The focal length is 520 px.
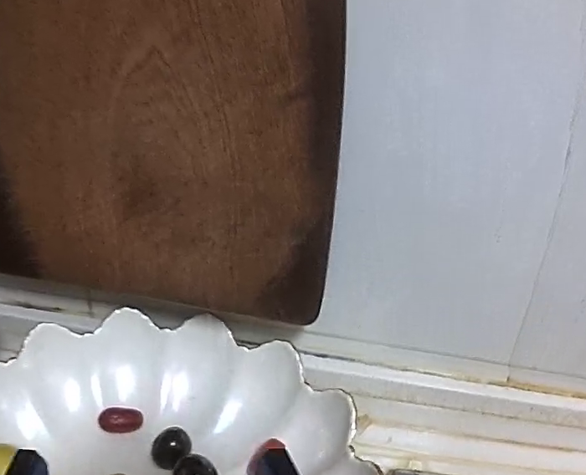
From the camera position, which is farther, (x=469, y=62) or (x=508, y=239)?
(x=508, y=239)

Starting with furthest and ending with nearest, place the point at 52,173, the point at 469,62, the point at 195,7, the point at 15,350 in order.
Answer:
the point at 15,350 > the point at 52,173 > the point at 469,62 > the point at 195,7

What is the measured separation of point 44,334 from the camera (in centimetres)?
33.4

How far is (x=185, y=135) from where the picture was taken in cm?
29.2

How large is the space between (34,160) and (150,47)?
0.373 ft

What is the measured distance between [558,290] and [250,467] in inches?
9.75

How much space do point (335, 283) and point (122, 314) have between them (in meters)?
0.156

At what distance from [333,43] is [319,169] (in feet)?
0.229

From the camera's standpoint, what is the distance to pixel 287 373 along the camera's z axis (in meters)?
0.341

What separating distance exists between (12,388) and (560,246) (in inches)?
15.40

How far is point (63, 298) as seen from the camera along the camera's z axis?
399mm

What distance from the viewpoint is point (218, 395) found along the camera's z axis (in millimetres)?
355

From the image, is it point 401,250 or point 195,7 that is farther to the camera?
point 401,250

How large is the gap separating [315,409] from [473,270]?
5.54 inches

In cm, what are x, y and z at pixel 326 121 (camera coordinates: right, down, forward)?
(2.0, -6.2, 27.5)

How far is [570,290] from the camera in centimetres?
33.0

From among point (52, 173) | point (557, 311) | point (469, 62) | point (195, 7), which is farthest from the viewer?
point (557, 311)

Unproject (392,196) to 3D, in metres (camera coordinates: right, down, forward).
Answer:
(0.063, -0.027, 0.323)

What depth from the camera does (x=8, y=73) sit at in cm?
28.5

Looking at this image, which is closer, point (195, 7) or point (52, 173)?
point (195, 7)

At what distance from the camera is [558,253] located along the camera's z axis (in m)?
0.320

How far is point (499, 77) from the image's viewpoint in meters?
0.281

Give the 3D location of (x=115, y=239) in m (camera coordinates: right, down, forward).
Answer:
(-0.116, 0.000, 0.326)
